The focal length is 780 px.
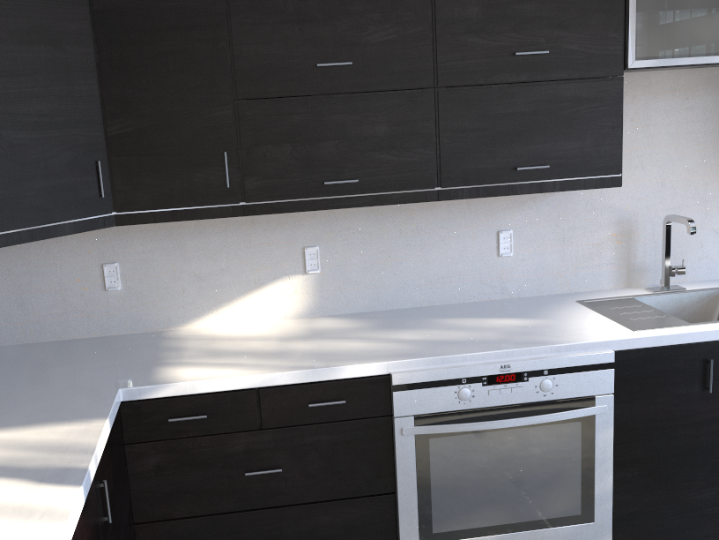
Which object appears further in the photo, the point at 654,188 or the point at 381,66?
the point at 654,188

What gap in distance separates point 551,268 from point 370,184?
1.00 metres

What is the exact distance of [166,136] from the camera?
2.69 metres

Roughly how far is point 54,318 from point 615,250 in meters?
2.37

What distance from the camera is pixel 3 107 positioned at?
2353 millimetres

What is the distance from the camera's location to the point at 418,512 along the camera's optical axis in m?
2.73

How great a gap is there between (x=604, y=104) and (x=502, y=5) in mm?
534

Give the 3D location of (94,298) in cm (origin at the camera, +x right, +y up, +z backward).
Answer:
(-106, -11, -309)

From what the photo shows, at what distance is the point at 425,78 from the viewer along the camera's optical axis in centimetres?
281

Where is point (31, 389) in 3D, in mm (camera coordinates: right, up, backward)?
(-1080, -393, -2526)

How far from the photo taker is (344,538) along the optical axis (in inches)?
108

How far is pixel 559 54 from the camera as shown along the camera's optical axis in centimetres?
288

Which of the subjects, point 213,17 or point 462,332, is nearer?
point 213,17

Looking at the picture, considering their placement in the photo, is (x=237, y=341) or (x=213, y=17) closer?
(x=213, y=17)

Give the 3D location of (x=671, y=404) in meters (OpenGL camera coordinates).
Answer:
(1.12, -0.48, -2.85)

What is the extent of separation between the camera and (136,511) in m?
2.59

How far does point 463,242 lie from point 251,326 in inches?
37.5

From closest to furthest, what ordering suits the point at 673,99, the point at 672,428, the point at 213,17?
the point at 213,17, the point at 672,428, the point at 673,99

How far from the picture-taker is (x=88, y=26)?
101 inches

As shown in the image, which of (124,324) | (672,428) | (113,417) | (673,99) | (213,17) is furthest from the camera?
(673,99)

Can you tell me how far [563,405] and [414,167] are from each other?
3.26ft

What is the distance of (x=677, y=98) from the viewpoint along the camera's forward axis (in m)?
3.34

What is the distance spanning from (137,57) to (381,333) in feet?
4.32
